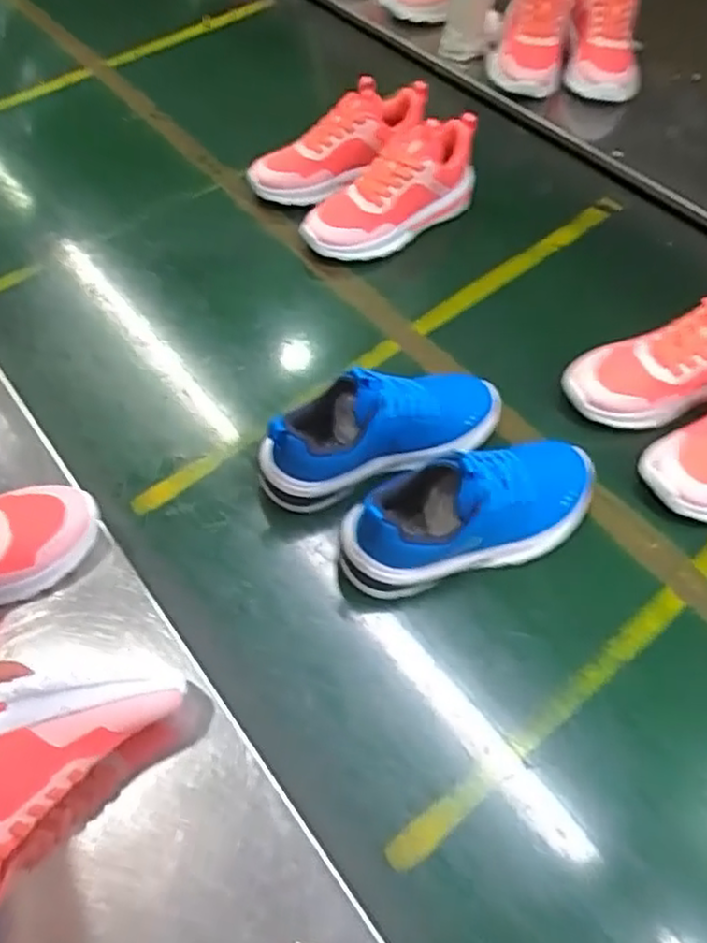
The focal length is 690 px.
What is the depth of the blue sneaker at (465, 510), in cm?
57.5
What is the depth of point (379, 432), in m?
0.57
